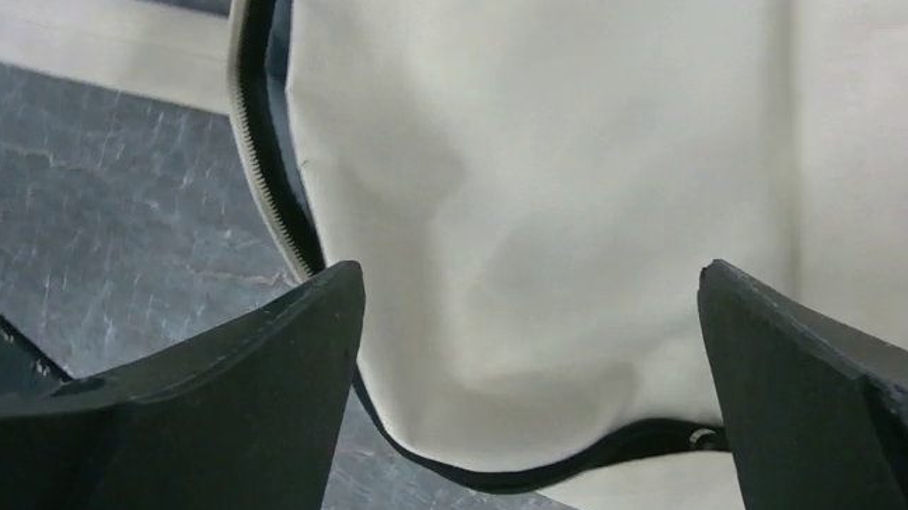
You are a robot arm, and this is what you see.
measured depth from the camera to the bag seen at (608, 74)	20.5 cm
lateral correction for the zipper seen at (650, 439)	right
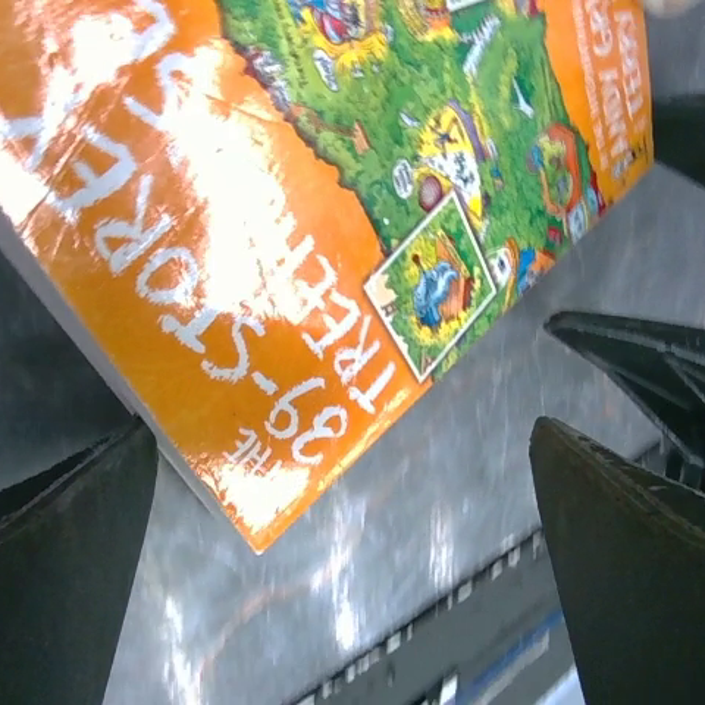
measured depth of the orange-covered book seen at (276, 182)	13.0 cm
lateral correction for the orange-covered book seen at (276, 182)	left
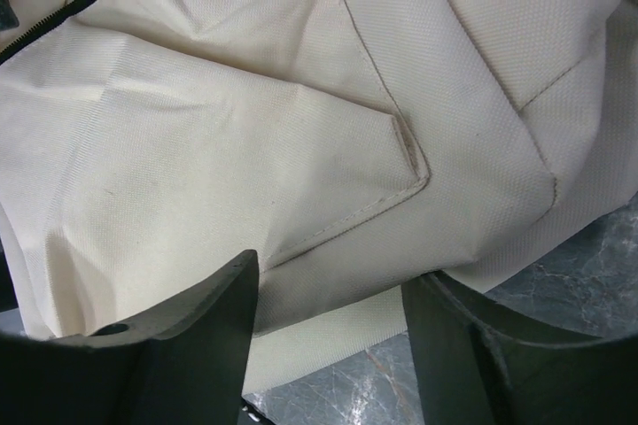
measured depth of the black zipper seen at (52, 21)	18.0 cm
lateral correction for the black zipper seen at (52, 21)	left
